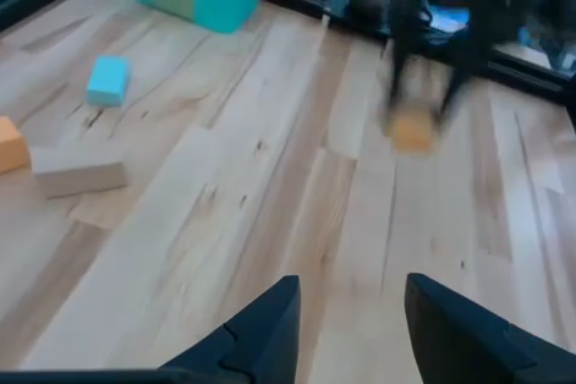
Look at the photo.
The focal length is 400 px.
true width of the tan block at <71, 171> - 3 cm
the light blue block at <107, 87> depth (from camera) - 39 cm
